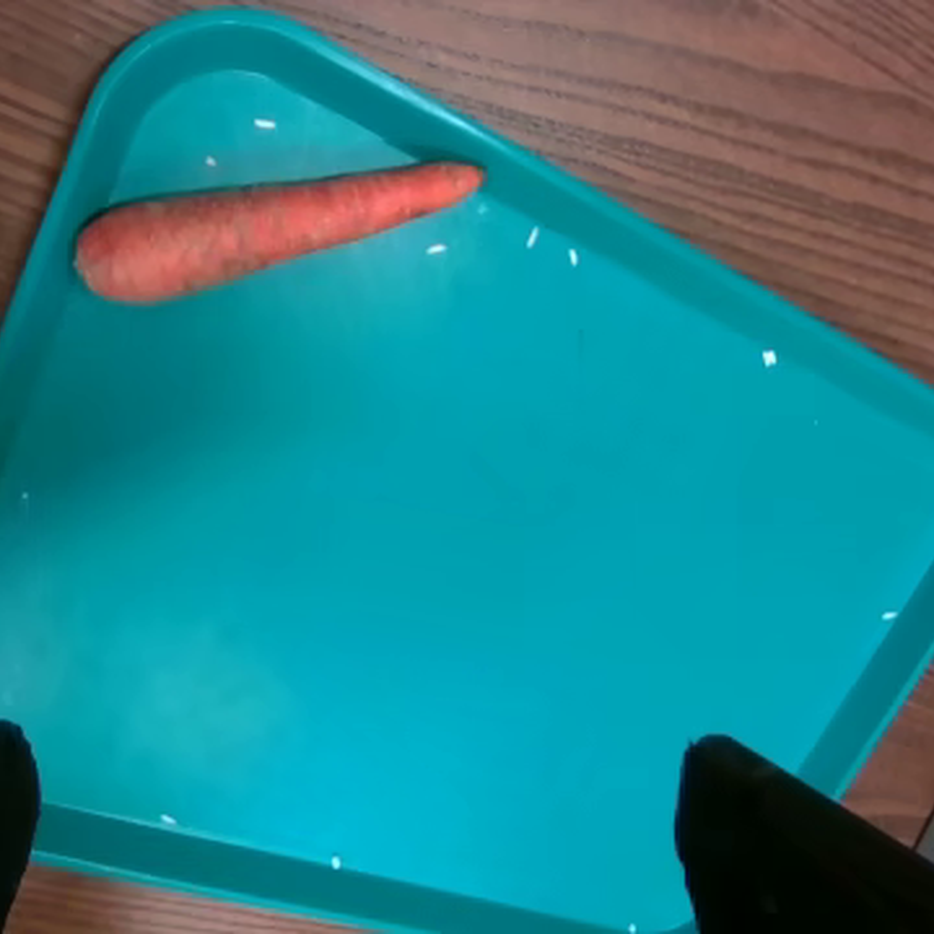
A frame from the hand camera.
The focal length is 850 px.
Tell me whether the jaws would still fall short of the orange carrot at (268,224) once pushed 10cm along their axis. Yes.
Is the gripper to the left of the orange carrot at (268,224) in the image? No.
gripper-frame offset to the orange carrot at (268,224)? Left by 2.7cm, then up by 2.8cm, then forward by 18.6cm.
